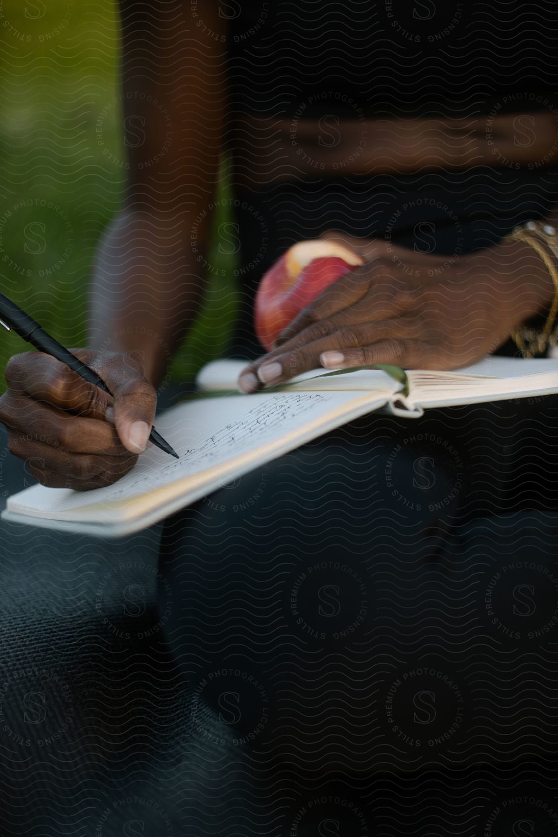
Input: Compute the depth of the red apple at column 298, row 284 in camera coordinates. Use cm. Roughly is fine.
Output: 47 cm
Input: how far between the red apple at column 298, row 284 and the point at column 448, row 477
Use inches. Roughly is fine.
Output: 5 in
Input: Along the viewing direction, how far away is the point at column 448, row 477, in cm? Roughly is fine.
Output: 39 cm
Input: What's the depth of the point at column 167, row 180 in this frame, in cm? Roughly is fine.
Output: 51 cm
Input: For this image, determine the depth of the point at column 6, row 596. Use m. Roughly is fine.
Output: 0.40 m
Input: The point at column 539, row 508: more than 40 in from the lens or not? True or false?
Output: false
